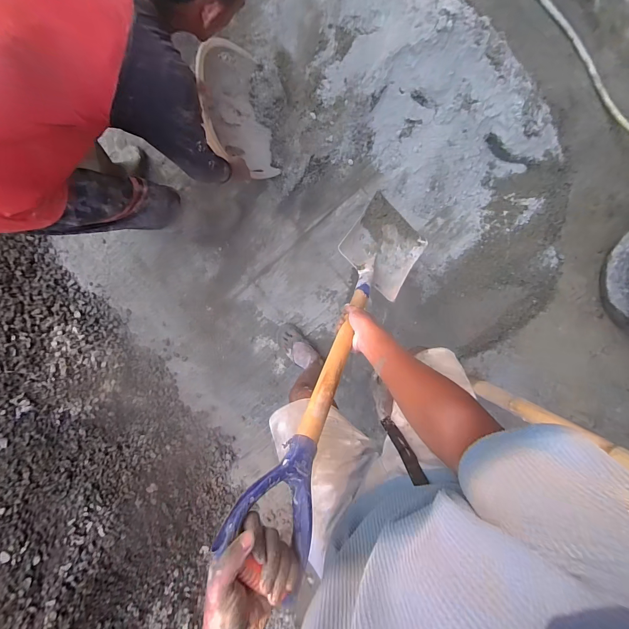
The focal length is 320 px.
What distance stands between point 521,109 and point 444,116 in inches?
9.32

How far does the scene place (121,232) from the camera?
132.5cm

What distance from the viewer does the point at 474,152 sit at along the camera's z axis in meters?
1.206

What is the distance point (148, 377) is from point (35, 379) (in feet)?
1.265

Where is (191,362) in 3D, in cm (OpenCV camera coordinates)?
(-53.1, 20.7, 136.4)

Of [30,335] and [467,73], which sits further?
[30,335]

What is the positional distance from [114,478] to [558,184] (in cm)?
205.4

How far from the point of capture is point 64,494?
111.7 centimetres

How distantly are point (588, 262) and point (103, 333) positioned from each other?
2020mm

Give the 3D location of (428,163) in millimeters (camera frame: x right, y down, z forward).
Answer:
(435, -576, 1204)

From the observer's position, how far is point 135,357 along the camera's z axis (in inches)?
53.69

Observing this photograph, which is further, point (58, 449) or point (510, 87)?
point (58, 449)

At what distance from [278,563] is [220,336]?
1075 mm

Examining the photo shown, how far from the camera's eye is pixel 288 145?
4.023 feet

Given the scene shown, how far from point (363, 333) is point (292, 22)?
1.319m

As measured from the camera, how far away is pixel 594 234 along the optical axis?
50.39 inches

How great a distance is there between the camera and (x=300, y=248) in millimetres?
1348

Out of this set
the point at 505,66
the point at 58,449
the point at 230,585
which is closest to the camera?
the point at 230,585

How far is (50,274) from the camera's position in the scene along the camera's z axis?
131.4cm

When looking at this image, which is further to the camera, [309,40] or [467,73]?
[309,40]

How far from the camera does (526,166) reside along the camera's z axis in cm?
118.0

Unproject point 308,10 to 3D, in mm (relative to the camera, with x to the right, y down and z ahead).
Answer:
(-22, -1166, 1211)

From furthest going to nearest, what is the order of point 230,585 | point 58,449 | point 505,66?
point 58,449, point 505,66, point 230,585
